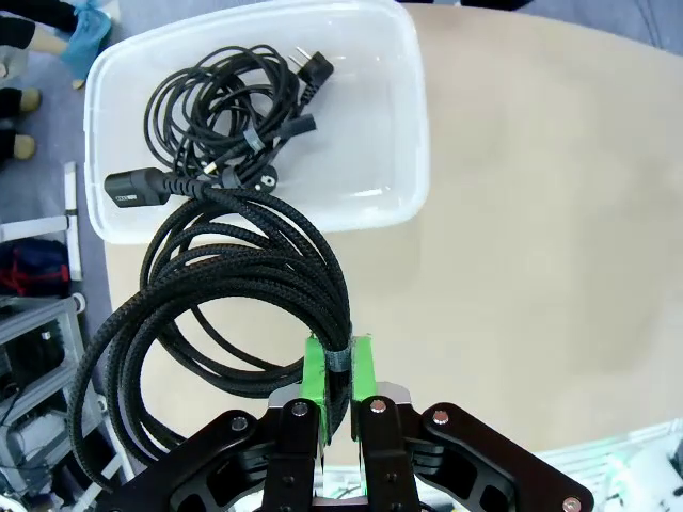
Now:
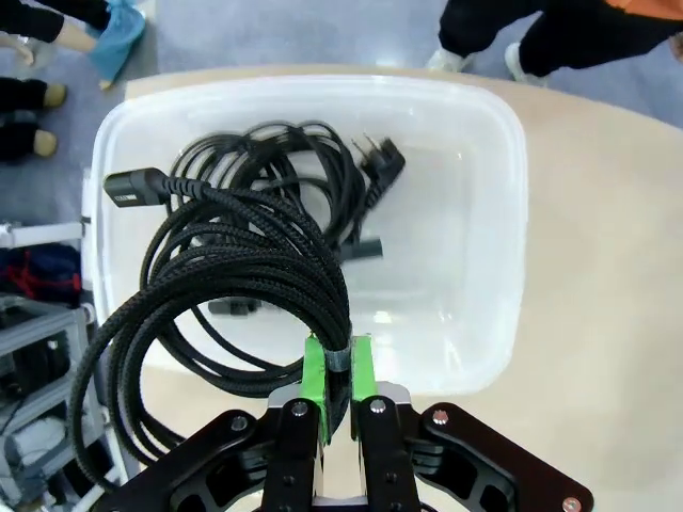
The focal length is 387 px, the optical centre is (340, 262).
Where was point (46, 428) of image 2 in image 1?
[47, 424]
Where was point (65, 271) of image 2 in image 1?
[53, 264]
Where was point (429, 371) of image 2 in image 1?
[362, 212]
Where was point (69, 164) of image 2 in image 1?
[50, 163]
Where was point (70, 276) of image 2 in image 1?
[59, 268]
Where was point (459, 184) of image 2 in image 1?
[381, 83]
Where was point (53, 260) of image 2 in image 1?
[41, 254]
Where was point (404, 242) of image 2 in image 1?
[342, 136]
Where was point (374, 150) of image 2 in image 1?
[306, 60]
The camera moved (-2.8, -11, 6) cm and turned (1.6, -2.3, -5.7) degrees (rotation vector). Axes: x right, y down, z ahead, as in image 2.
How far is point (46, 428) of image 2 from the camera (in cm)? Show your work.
In image 1: (47, 424)
Lens distortion: too large to triangulate
Depth by eye: about 135.0 cm
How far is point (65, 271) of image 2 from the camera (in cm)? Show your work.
In image 1: (53, 264)
Lens distortion: too large to triangulate
Depth by eye: about 130.1 cm
